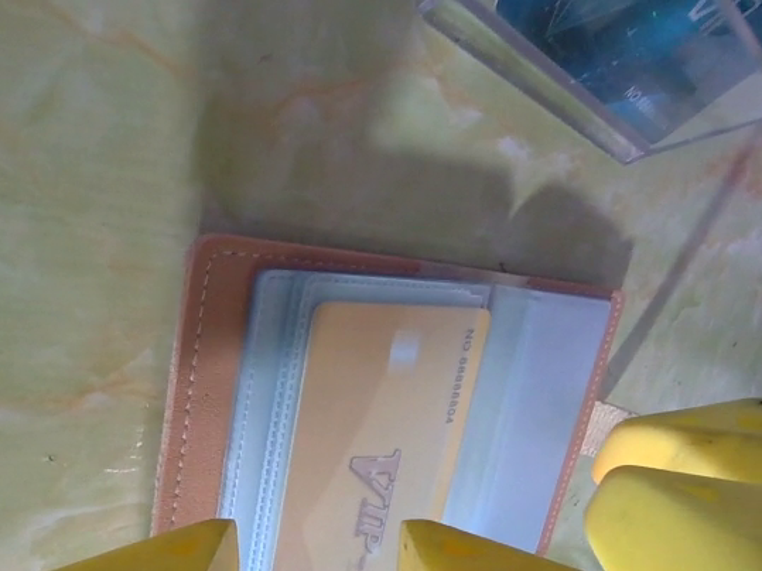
> Is the arm lined up on the tan card located at 390,368, give or take 3 cm?
Yes.
> What's the depth to the tan card located at 390,368? Tell me briefly.
Roughly 12.4 cm from the viewpoint.
